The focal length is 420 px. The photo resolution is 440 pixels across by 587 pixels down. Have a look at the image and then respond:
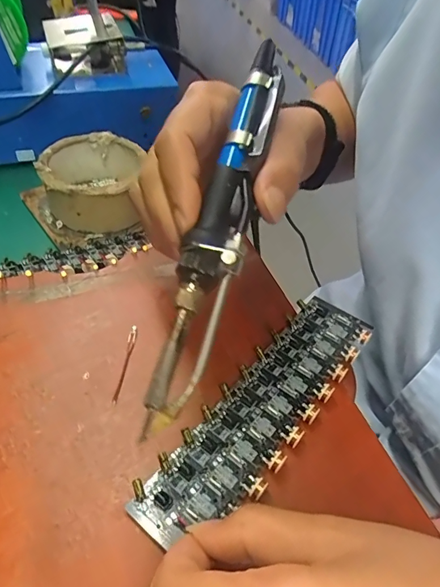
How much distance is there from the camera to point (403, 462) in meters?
0.29

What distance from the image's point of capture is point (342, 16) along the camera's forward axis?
6.826 feet

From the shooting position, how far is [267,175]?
0.636ft

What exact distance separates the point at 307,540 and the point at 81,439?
11.6cm

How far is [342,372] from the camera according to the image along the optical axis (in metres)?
0.23

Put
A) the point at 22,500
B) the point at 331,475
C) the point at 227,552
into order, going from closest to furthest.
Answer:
1. the point at 227,552
2. the point at 22,500
3. the point at 331,475

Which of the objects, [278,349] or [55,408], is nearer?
[55,408]

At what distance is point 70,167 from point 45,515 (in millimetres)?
287

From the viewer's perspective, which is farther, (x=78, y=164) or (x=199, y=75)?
(x=199, y=75)

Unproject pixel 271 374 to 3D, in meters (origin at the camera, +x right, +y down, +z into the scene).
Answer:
(0.028, 0.045, 0.233)

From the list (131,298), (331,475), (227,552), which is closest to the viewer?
(227,552)

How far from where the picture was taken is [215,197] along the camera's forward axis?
19.6cm

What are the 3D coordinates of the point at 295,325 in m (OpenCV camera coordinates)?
(0.046, 0.019, 0.257)

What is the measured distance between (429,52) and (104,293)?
0.23 m

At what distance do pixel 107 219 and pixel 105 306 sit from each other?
107 millimetres

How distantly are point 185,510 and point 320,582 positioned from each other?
0.08 m

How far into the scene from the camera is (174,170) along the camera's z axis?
0.634 feet

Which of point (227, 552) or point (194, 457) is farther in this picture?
point (194, 457)

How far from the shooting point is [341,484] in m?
0.20

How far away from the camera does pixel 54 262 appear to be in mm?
311

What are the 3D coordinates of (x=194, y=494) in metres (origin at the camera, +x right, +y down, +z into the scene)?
(-0.011, 0.090, 0.189)

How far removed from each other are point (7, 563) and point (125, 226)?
0.24 meters

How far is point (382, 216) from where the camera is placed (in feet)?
0.83
